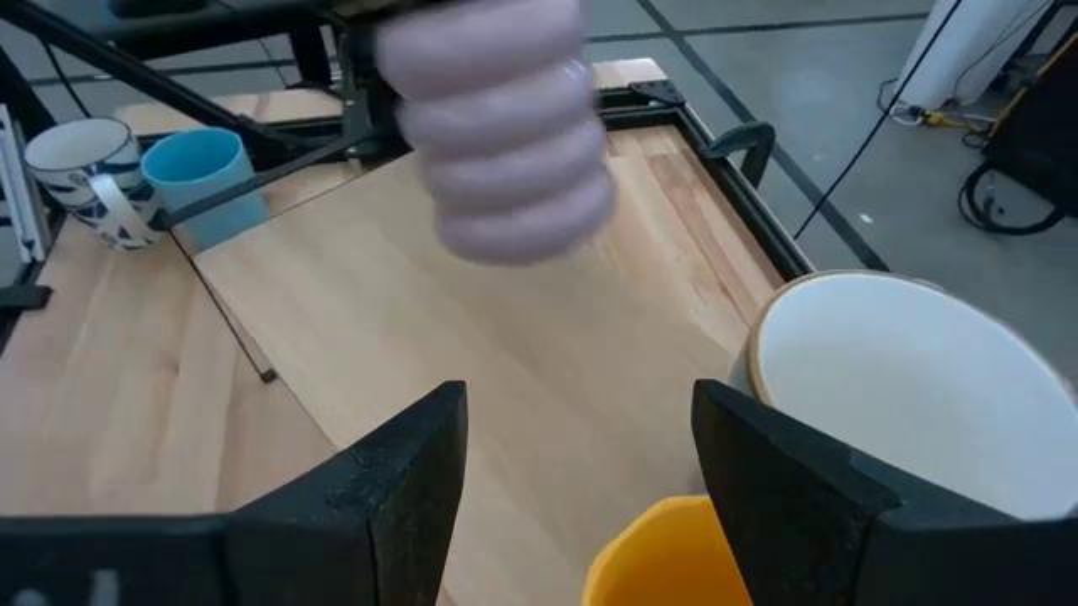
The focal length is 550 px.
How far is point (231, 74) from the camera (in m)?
2.31
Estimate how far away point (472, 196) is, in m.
0.23
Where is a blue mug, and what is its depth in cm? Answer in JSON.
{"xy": [196, 162], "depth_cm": 53.1}
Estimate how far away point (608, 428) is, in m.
0.29
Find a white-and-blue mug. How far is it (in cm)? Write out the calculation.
Position in the image: (85, 157)
Opposite edges: (71, 214), (139, 146)
Apparent size = sqrt((139 - 71)**2 + (214 - 146)**2) = 96 px
True size ~ 8.7 cm
Distance from the camera = focal length * true size / apparent size = 550 * 8.7 / 96 = 49.8 cm
